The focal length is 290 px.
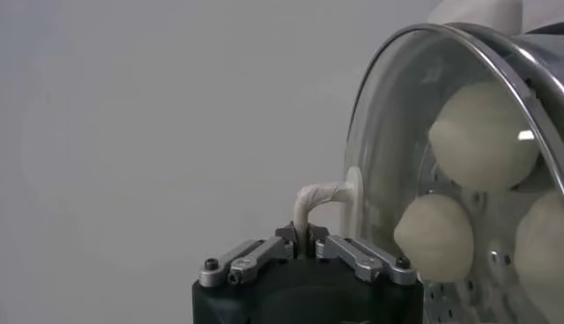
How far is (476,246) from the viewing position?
0.229m

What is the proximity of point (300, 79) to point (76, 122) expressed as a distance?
0.407 meters

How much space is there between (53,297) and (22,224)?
0.136 meters

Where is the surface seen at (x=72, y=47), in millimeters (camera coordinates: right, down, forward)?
(-380, -209, 518)

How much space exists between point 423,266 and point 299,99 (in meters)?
0.361

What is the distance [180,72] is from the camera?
1.724 ft

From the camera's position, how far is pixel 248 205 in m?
0.519

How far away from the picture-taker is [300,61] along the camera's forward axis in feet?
1.751

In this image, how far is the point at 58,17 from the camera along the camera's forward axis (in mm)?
519

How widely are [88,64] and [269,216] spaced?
425 mm

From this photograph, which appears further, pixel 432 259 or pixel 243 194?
pixel 243 194

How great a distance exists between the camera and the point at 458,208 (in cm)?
23.8

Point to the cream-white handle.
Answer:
[319, 199]

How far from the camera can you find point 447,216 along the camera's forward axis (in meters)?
0.237

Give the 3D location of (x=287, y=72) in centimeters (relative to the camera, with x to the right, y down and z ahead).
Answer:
(0.8, -16.6, 53.2)

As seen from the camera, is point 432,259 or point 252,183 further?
point 252,183

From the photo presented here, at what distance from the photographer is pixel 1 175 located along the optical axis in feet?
1.627
